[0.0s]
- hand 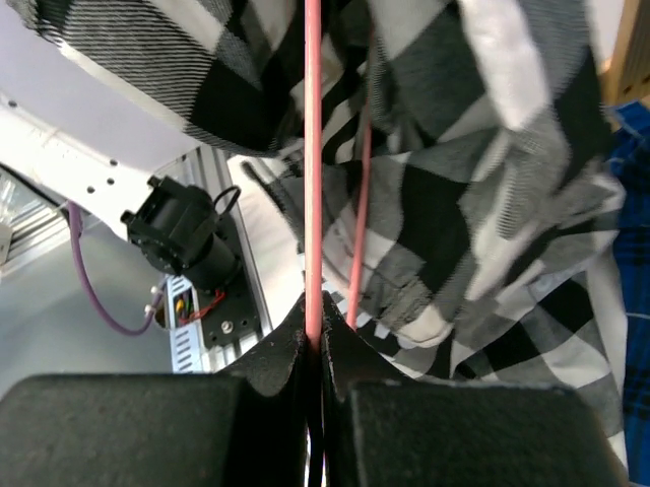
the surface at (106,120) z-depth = 62 centimeters.
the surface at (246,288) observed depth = 48 centimeters.
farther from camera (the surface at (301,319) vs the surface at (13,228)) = The surface at (13,228).
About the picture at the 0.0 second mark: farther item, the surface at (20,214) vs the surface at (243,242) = The surface at (20,214).
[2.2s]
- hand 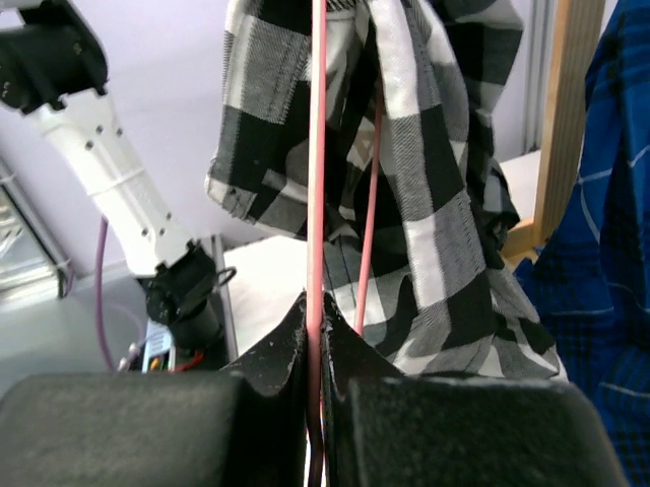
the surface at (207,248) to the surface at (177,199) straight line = 11 centimeters.
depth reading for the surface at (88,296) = 71 centimeters.
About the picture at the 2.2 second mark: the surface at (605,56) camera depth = 23 centimeters.
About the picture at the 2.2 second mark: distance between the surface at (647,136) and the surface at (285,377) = 27 centimeters.
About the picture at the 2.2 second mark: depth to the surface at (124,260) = 77 centimeters.
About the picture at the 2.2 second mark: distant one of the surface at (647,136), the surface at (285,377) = The surface at (647,136).
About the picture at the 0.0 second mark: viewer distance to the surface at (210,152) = 69 centimeters.
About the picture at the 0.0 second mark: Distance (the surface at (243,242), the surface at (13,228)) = 59 centimeters.
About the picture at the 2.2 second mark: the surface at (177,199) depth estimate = 76 centimeters.
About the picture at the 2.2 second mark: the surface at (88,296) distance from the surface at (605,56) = 79 centimeters.
